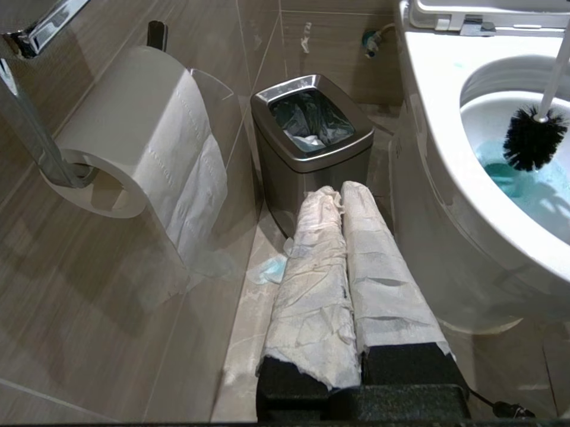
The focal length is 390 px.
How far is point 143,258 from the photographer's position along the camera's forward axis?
41.6 centimetres

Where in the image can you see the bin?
[309, 127]

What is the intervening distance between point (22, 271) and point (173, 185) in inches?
4.73

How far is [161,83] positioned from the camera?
0.863 ft

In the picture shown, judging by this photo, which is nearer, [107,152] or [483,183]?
[107,152]

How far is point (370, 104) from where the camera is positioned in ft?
3.725

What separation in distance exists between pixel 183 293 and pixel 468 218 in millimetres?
396

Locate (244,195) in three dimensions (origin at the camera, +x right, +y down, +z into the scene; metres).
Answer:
(-0.090, -0.040, 0.801)

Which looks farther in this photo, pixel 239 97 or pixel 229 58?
pixel 239 97

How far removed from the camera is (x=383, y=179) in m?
1.026

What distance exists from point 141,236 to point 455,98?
1.582 feet

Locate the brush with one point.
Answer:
(535, 137)

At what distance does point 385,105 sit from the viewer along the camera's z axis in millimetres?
1132

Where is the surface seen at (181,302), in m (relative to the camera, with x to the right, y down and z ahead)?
(-0.148, 0.125, 0.524)

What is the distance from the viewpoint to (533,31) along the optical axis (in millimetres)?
597

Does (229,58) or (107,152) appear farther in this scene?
(229,58)

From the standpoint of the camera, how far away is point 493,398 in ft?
2.202

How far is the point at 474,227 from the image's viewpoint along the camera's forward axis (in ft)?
1.459

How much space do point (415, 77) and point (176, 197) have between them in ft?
1.542
